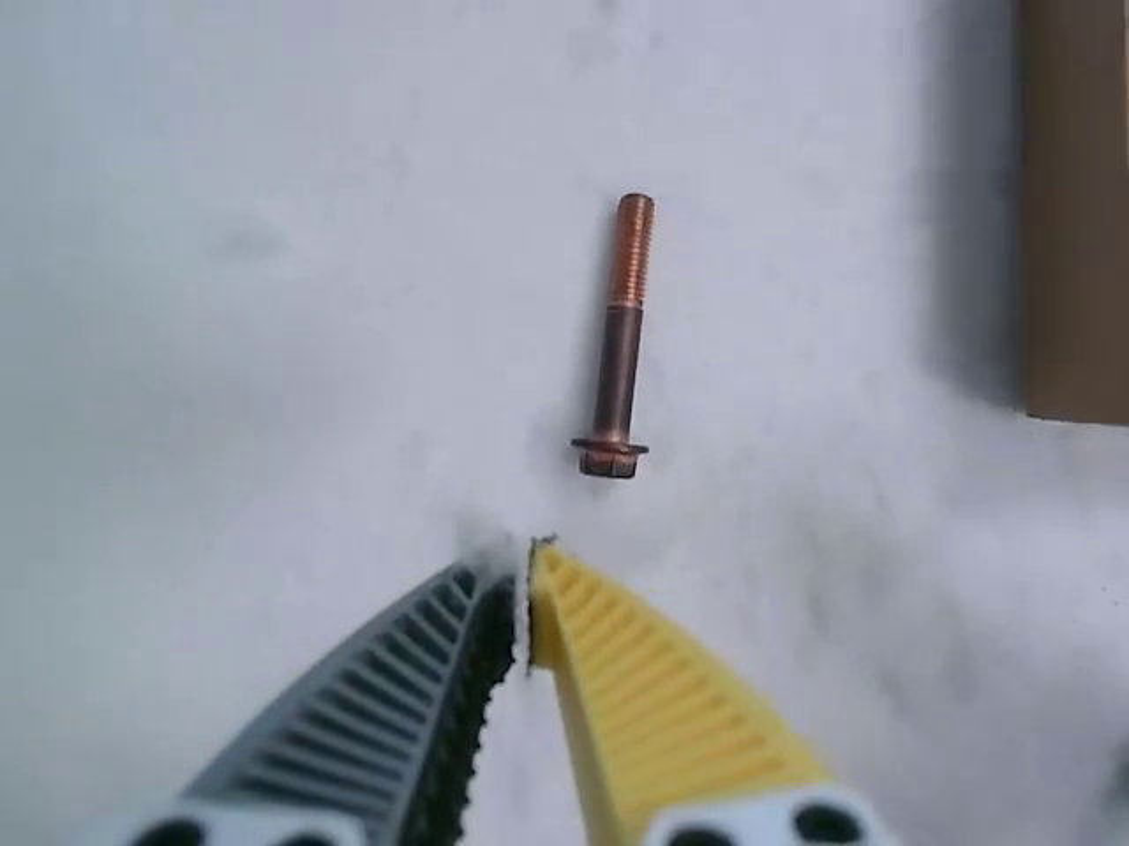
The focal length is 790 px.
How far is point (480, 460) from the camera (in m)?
0.220
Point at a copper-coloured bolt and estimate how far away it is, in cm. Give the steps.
Location: (618, 344)
Opposite edges: (608, 476), (616, 210)
Size in the image = √((616 − 608)² + (476 − 210)²) = 266 px
True size ≈ 7.3 cm
Depth = focal length × true size ÷ size in the image = 790 × 7.3 ÷ 266 = 21.7 cm
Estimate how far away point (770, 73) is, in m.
0.218
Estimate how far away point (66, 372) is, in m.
0.218
